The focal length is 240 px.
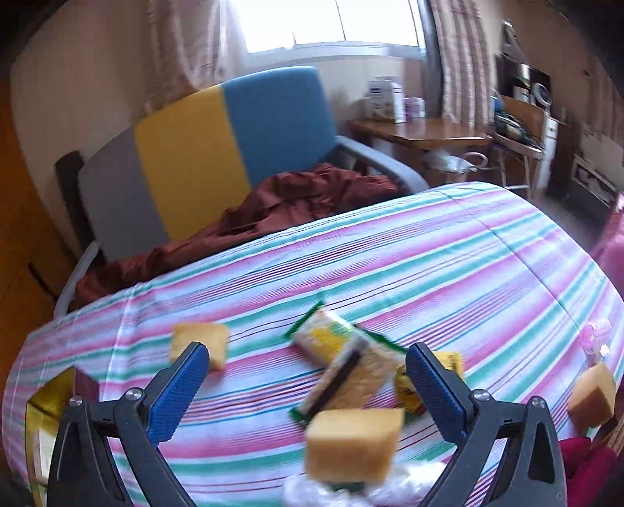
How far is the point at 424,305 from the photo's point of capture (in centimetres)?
26.6

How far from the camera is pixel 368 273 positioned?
12.70 inches

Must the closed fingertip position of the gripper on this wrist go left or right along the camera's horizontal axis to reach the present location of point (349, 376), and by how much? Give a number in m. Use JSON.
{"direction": "right", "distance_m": 0.035}

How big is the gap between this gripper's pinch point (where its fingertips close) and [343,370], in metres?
0.085

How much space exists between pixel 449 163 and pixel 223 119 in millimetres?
898

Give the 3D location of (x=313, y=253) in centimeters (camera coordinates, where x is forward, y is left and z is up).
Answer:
(37.1, -1.1, 2.9)

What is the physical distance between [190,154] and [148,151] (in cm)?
18.8

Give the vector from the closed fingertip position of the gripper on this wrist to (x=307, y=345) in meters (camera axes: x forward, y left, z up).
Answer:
(0.121, 0.000, -0.043)

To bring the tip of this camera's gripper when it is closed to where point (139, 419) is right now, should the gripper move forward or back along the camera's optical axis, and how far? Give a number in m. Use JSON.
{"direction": "back", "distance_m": 0.080}

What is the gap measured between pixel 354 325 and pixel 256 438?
16.5 centimetres

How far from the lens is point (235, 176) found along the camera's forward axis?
806mm

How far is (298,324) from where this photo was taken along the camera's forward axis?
268 millimetres

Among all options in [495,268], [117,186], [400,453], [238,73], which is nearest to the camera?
[400,453]

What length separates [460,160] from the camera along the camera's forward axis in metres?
0.791

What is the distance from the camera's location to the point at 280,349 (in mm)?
263

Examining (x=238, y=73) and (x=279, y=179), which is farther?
(x=238, y=73)

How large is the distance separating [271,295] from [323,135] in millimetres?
741

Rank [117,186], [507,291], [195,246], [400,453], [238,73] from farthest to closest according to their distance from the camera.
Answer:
[238,73]
[117,186]
[195,246]
[507,291]
[400,453]

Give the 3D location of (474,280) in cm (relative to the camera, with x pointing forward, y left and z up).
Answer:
(27.2, -23.1, -1.2)

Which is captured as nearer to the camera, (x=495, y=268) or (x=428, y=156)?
(x=495, y=268)

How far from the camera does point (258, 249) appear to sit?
1.321ft

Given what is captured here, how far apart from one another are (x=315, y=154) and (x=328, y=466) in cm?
91.8

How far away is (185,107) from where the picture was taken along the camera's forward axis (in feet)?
2.124

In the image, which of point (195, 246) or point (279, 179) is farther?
point (279, 179)

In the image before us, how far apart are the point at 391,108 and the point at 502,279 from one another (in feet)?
3.238

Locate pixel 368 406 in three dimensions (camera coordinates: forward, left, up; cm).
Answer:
(19.7, -5.9, -12.8)

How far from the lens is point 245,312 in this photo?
31.0 cm
